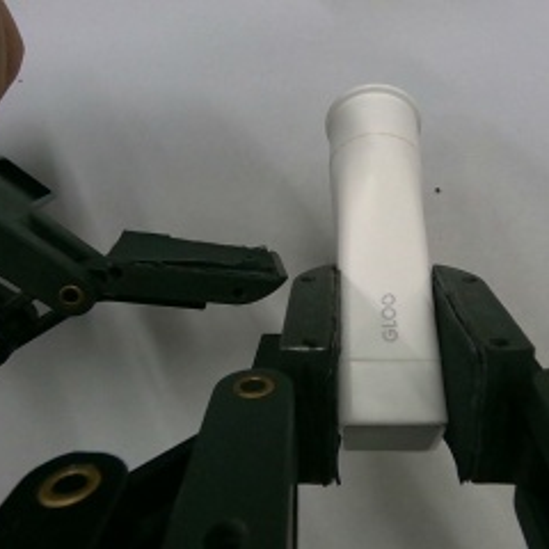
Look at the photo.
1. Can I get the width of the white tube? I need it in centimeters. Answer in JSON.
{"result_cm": 1.6}
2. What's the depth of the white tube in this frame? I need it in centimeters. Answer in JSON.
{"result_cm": 8.6}
